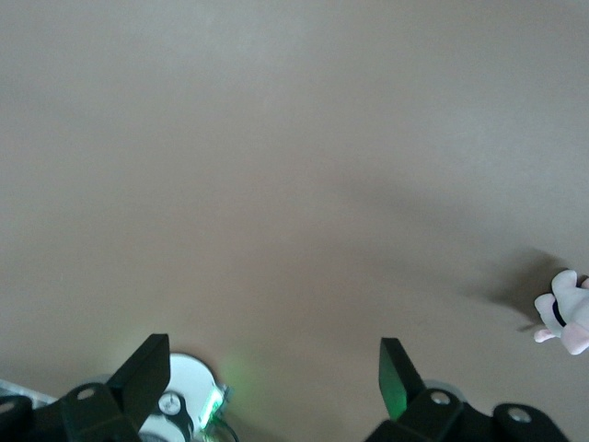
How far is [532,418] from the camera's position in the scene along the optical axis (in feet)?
0.31

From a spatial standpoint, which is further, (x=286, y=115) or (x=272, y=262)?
(x=272, y=262)

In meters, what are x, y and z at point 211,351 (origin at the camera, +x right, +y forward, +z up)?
(-0.170, 0.704, -0.250)

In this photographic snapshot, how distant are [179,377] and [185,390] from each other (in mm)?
32

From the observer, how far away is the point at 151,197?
608mm

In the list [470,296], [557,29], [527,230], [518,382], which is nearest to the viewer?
[557,29]

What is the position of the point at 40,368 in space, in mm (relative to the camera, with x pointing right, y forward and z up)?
(-539, 742, -302)

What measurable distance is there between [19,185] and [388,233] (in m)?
0.64

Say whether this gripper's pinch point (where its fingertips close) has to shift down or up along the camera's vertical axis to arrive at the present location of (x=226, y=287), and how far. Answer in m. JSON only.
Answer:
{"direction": "down", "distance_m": 0.053}

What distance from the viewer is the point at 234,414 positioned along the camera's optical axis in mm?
754

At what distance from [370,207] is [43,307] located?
654mm

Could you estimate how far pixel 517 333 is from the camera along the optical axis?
656 mm

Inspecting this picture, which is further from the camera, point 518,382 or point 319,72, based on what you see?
point 518,382

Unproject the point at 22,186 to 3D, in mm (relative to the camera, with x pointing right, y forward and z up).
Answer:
(-477, 613, 67)

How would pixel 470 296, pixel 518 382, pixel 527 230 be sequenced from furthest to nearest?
pixel 518 382, pixel 470 296, pixel 527 230

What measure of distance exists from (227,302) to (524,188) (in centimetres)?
54.4

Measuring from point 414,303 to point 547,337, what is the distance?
0.812ft

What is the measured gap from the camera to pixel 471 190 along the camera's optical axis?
574mm

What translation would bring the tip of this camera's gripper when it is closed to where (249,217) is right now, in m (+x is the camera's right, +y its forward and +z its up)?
(-0.070, 0.445, 0.074)

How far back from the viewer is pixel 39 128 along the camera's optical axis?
1.900 ft

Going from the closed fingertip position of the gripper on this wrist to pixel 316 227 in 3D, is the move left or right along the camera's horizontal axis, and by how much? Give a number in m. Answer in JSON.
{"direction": "right", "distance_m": 0.043}

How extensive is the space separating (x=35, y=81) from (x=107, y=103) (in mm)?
115

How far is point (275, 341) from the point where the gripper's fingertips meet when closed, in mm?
548

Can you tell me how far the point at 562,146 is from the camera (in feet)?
1.79

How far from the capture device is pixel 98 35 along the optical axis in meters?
0.53

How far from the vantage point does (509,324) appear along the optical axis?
65.0cm

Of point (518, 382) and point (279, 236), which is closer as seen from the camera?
point (279, 236)
